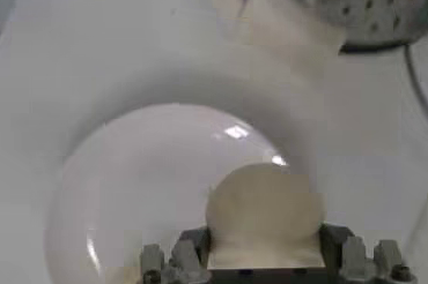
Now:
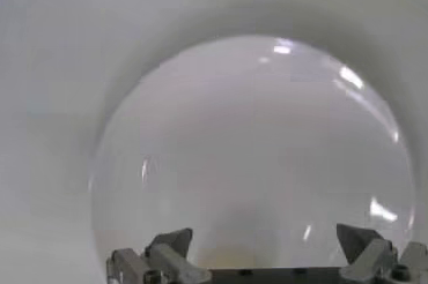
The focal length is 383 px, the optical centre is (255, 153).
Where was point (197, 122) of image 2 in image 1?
[152, 159]
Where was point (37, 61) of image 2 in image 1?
[34, 76]
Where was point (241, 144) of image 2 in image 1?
[182, 184]
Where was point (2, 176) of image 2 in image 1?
out of view
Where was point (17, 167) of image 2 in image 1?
out of view
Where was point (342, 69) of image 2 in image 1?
[273, 151]
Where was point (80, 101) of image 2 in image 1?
[61, 117]
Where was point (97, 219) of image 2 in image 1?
[51, 217]
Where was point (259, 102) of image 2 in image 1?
[205, 156]
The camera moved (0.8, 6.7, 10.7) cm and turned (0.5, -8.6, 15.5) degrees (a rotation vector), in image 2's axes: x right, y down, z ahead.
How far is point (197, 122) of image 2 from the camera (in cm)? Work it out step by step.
In image 1: (152, 159)
Lens distortion: small
Corrected for the turn = (152, 159) rotated by (-0.5, 8.6, -15.5) degrees = (217, 181)
Shift in y = 181 - 122 = 59 px
Pixels from centre = 181 - 153 = 28 px
Depth = (focal length × move down - pixels from centre × move ahead) / shift = (383 × 6.7 - 28 × 10.7) / 59 = (2566.1 - 299.6) / 59 = 2266.5 / 59 = 38.4 cm
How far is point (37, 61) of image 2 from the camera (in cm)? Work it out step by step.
In image 1: (34, 76)
Lens distortion: small
Corrected for the turn = (34, 76) rotated by (-0.5, 8.6, -15.5) degrees = (94, 135)
Shift in y = 135 - 61 = 74 px
Pixels from centre = 135 - 153 = -18 px
Depth = (focal length × move down - pixels from centre × move ahead) / shift = (383 × 6.7 - (-18) × 10.7) / 74 = (2566.1 - (-192.6)) / 74 = 2758.7 / 74 = 37.3 cm
